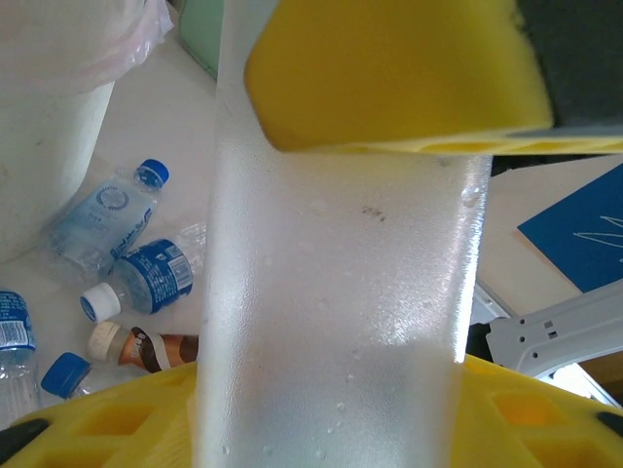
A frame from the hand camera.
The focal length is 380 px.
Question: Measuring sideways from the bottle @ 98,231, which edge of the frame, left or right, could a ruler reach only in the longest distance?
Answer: right

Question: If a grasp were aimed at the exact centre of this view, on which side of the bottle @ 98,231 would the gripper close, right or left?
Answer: right

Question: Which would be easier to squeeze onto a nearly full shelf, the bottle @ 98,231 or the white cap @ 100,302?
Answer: the white cap

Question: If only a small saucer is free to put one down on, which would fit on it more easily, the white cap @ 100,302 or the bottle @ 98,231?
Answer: the white cap

